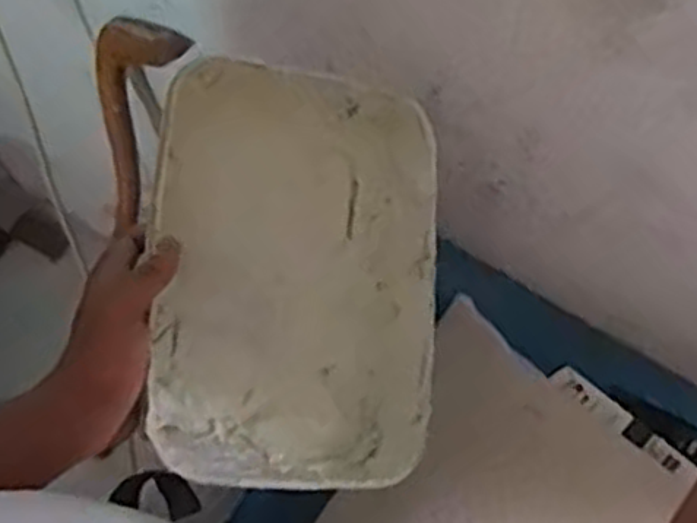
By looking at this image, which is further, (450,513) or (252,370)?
(450,513)

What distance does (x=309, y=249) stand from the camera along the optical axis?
672mm

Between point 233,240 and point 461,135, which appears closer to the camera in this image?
point 233,240

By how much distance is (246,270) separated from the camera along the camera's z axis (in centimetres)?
64.6

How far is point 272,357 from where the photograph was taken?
0.639 m

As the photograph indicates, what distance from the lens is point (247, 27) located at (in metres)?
0.770

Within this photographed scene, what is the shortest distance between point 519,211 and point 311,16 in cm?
24.7

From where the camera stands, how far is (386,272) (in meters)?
0.676

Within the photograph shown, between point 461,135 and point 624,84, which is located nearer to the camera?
point 624,84

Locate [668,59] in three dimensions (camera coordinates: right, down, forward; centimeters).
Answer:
(19.8, -12.5, 58.1)

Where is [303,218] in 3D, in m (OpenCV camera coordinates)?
(-0.032, -0.031, 0.671)

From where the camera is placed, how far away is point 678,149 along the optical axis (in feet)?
2.189

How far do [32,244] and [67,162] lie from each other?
228 mm

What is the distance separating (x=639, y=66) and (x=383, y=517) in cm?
38.5

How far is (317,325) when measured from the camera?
0.666 meters

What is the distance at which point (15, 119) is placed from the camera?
1.481 meters

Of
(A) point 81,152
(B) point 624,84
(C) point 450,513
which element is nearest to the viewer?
(B) point 624,84

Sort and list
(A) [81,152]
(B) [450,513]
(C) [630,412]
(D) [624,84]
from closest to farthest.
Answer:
(D) [624,84]
(B) [450,513]
(C) [630,412]
(A) [81,152]

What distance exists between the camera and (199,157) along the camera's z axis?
0.632 metres

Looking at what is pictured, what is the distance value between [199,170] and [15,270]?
1.236 metres

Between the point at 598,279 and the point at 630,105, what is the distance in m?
0.318

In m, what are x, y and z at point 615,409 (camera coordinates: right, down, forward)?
(0.264, 0.146, 0.928)

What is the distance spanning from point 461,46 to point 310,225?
0.171m
